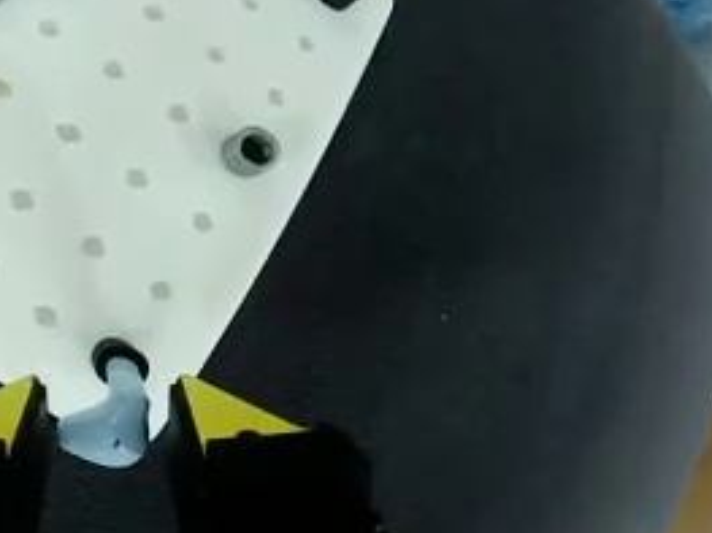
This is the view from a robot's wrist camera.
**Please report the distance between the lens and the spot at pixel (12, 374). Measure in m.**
about 0.115 meters

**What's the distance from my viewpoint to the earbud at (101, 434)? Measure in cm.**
about 9.1 centimeters

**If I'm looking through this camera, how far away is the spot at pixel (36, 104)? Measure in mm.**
about 115 millimeters

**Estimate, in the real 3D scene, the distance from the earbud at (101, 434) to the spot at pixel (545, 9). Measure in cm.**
about 22.9 centimeters

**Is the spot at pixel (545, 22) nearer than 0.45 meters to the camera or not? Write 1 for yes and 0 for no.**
1

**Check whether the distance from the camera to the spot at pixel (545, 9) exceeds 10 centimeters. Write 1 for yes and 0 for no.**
1

